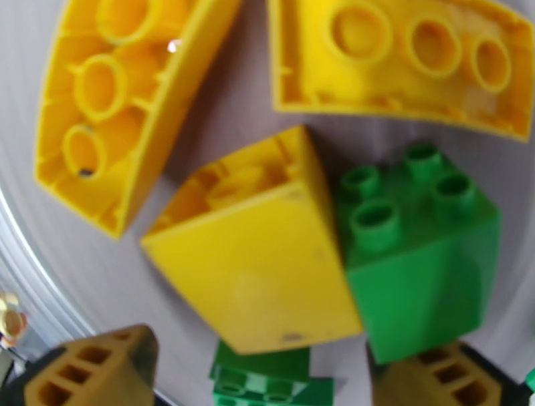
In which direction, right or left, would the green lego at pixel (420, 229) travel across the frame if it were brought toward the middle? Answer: left
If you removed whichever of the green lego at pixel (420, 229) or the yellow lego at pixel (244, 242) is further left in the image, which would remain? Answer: the green lego
